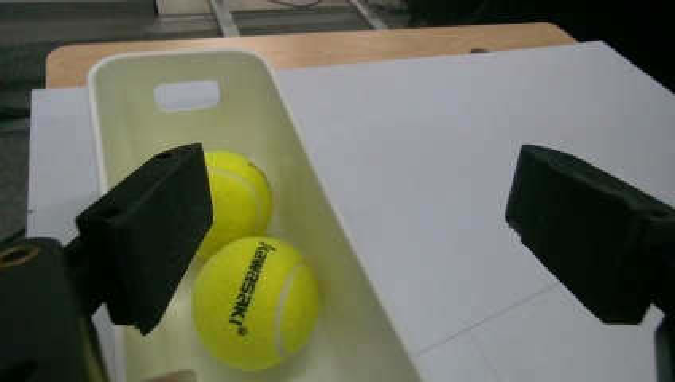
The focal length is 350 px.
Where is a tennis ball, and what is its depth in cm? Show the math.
Pixel: (257, 303)
Endpoints: (201, 338), (307, 268)
Span in pixels = √((307 − 201)² + (338 − 268)²) = 127 px
Real span ≈ 6.1 cm
Distance from the camera = focal length × real span / span in pixels = 350 × 6.1 / 127 = 16.8 cm
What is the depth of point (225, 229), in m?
0.199
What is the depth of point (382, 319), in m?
0.145
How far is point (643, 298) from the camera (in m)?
0.065
